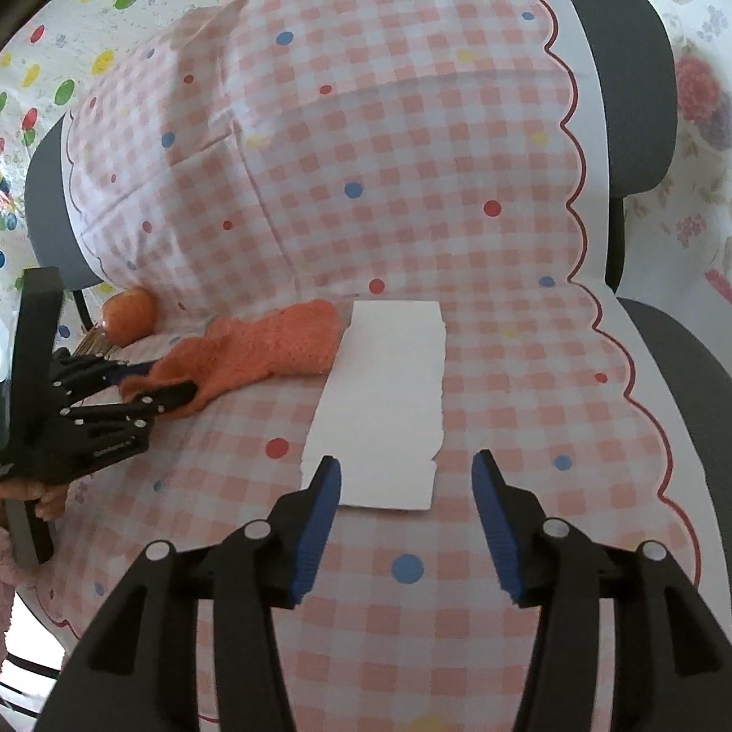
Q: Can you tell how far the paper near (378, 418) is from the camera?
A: Maybe 20.6 cm.
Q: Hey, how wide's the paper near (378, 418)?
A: That'd be about 7.8 cm.
